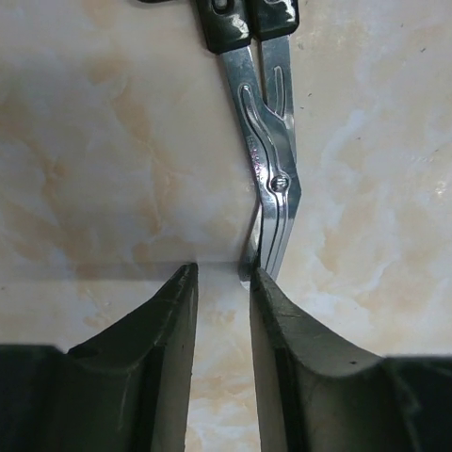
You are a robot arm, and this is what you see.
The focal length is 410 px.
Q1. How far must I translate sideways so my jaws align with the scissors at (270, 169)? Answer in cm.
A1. Right: 1.6cm

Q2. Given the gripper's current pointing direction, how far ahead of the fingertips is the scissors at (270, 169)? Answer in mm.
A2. About 19mm

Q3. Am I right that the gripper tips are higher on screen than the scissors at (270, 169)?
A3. No

